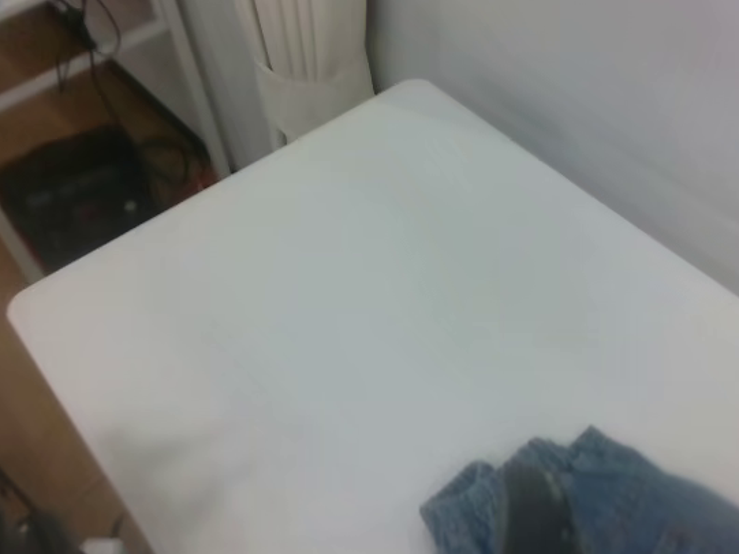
Between the point at (354, 221) and the point at (443, 393), which is at greater depth?
(a) the point at (443, 393) (b) the point at (354, 221)
Answer:
b
Which is farther away in this picture, the point at (170, 251) or the point at (202, 23)?
(a) the point at (202, 23) (b) the point at (170, 251)
Answer:
a
How far into the scene is the point at (596, 234), counting from the camera?
(a) 332 inches (b) 35 inches (c) 74 inches (d) 157 inches
Answer:
b
Estimate the distance between the camera and the point at (142, 412).
(a) 20 inches (b) 32 inches
Answer:
b
Depth to the point at (656, 92), please.
(a) 33 inches (b) 11 inches (c) 16 inches (d) 23 inches
Answer:
a
Between the point at (443, 393) and the point at (596, 234), how far is it?
(a) 10 inches (b) 5 inches (c) 1 inch (d) 2 inches
Answer:
a
